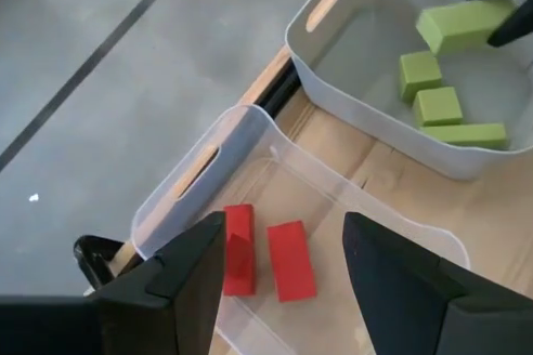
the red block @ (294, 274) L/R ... right
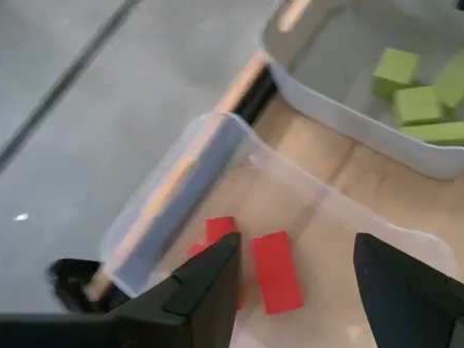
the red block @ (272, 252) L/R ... left
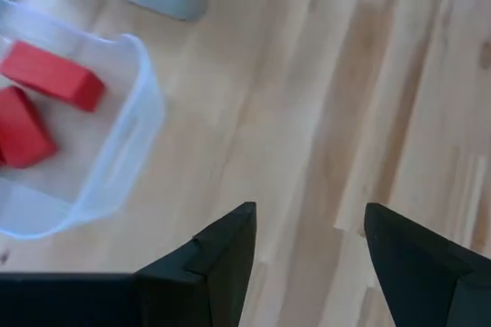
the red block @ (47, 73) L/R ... left
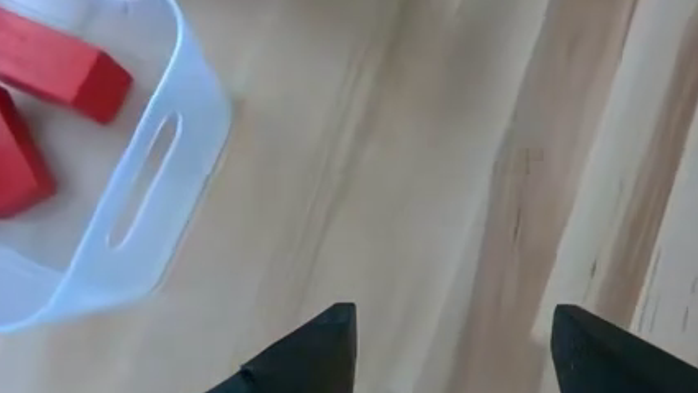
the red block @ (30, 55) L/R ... left
